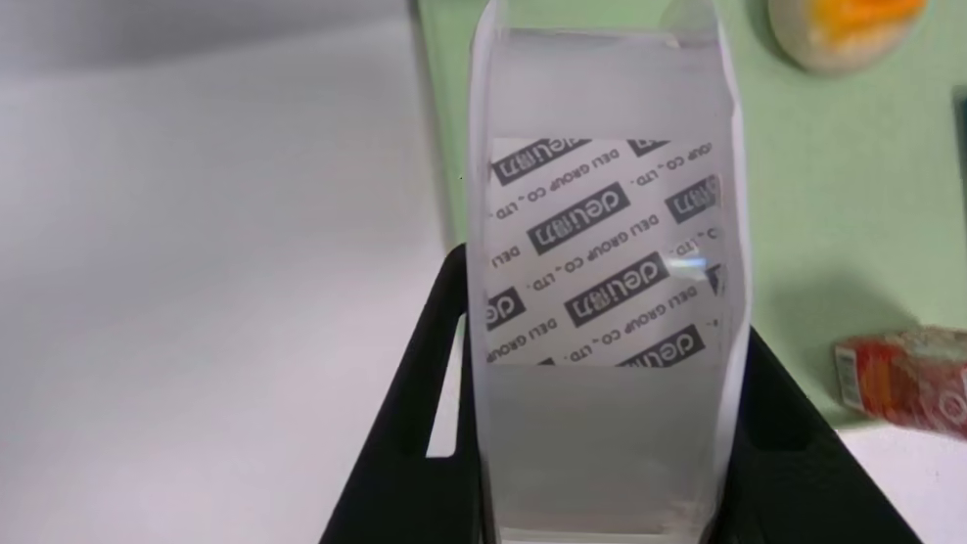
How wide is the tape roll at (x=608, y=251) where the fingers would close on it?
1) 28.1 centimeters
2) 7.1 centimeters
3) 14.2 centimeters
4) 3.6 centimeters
4

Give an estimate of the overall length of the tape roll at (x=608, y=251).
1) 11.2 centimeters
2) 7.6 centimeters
2

